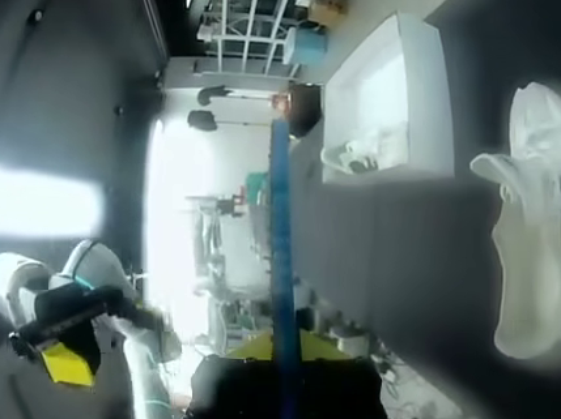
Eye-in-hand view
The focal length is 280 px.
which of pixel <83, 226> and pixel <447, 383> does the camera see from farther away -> Pixel <83, 226>.
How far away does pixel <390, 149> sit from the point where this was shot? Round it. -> 0.4m.
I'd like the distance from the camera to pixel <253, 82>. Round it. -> 4.6m.
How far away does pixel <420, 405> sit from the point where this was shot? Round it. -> 1.2m.
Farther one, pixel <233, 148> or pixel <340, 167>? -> Pixel <233, 148>.
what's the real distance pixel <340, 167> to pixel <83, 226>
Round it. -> 3.7m.
